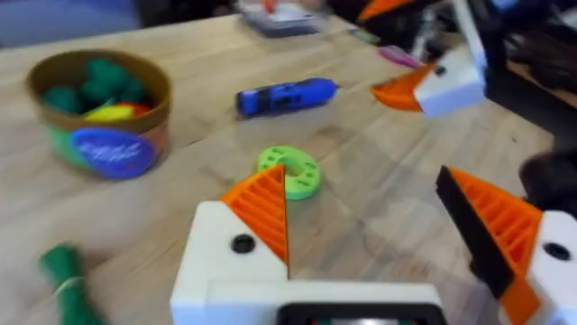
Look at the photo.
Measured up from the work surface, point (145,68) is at 9 centimeters.
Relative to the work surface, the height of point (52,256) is 2 centimeters.
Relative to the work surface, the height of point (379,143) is 0 centimeters.
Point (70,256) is 2 centimeters above the work surface.
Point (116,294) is 0 centimeters above the work surface.
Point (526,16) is 28 centimeters above the work surface.
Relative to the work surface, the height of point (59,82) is 7 centimeters.
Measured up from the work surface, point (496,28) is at 26 centimeters.
